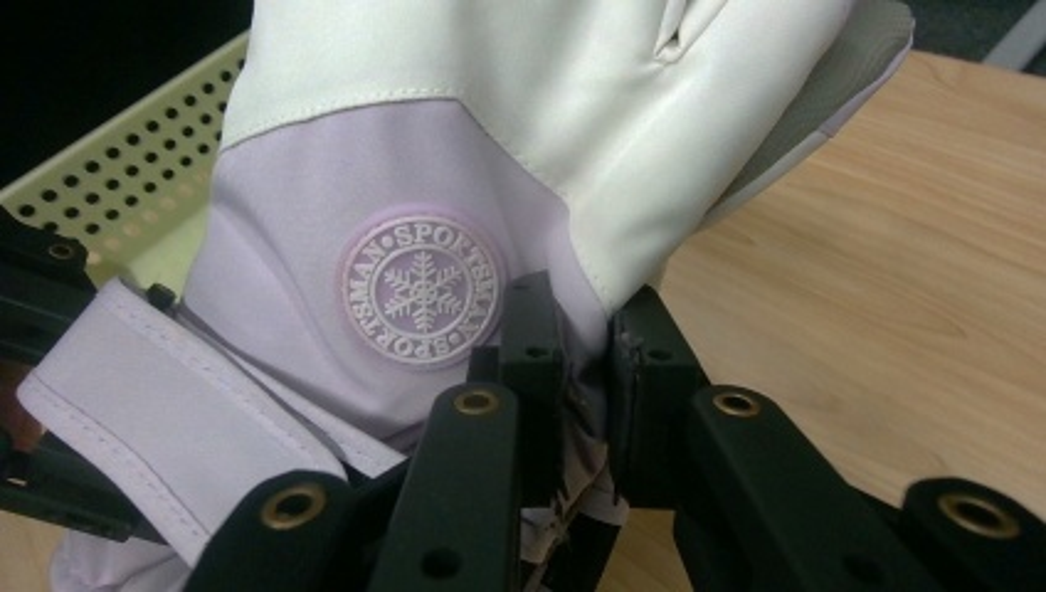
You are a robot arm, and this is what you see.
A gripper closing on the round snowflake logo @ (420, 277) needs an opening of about 2.5 centimeters.
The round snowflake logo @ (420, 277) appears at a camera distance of 8.4 centimeters.
